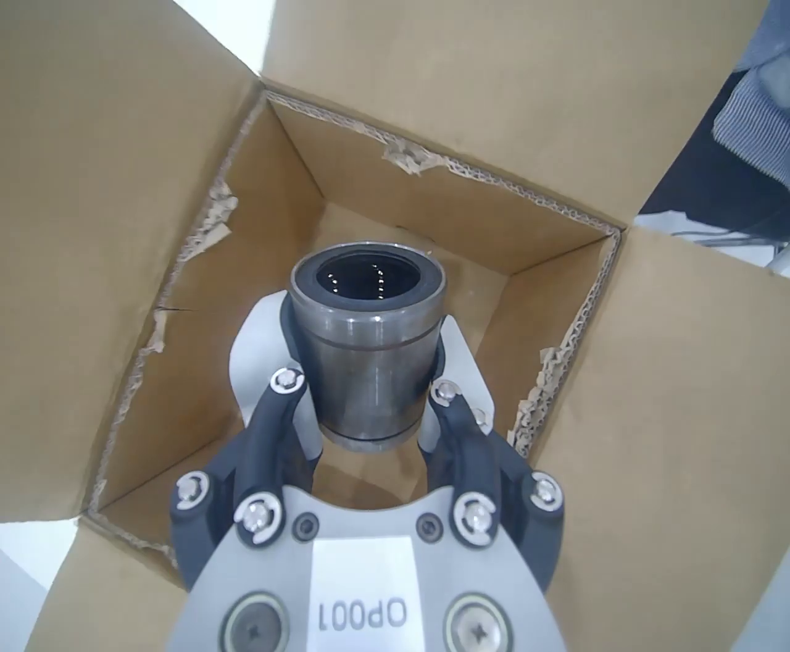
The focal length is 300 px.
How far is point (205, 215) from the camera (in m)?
0.175
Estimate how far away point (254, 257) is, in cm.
23.7
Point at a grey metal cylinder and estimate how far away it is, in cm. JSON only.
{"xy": [367, 363], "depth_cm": 9.1}
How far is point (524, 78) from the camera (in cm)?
13.7
